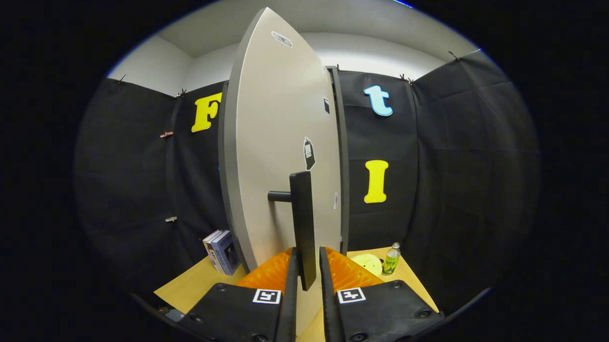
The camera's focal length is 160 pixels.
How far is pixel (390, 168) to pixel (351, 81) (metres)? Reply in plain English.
About 0.702 m apart.
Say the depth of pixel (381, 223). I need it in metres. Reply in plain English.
Depth: 0.955 m.
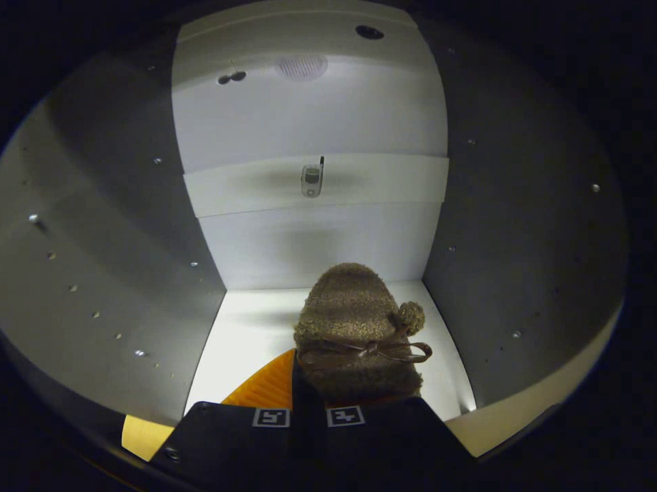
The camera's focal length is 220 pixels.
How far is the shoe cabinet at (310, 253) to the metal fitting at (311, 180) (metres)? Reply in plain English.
About 0.120 m apart.
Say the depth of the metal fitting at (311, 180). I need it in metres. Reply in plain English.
Depth: 0.256 m.
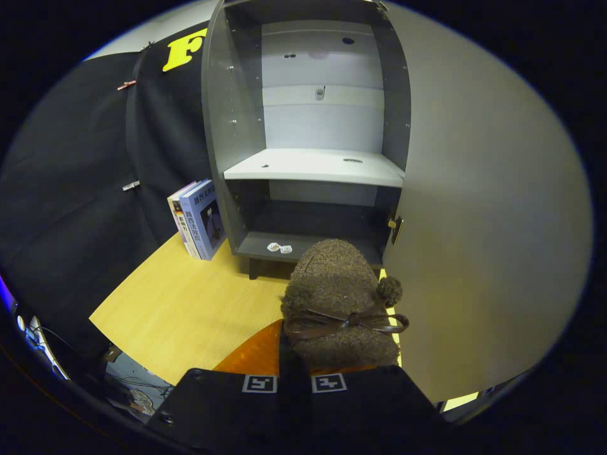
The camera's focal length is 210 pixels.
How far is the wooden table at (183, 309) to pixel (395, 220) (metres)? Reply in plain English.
About 0.554 m apart.
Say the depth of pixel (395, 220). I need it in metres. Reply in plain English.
Depth: 0.368 m.
